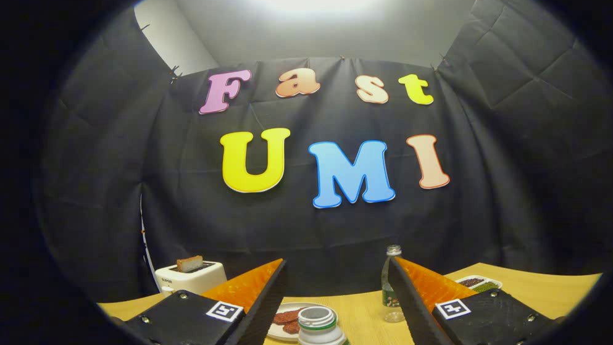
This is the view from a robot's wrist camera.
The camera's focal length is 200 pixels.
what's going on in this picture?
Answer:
a gripper is held over a light wooden table with a white toaster, a bottle and a plate of food on it, in front of a black cloth backdrop with colorful letters.
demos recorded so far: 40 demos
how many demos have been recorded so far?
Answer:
40 demos have been recorded so far.
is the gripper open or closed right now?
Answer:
the gripper is open.
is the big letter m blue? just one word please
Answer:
yes
For this image, determine the depth of the spot at pixel (x=360, y=260). In m, please. Answer in a sentence.
Answer:
From the lens, the spot at pixel (x=360, y=260) is about 0.593 m away.
Tell me the distance between the spot at pixel (x=440, y=264) and the wooden table at (x=372, y=328). In m, please. Answer in a sentence.
Answer:
Going straight from the spot at pixel (x=440, y=264) to the wooden table at (x=372, y=328) covers 0.476 m.
depth check: the spot at pixel (x=440, y=264) vs the wooden table at (x=372, y=328), which is farther
Answer in a sentence.
Answer:
Of the pair the spot at pixel (x=440, y=264) and the wooden table at (x=372, y=328), the one farther out is the spot at pixel (x=440, y=264).
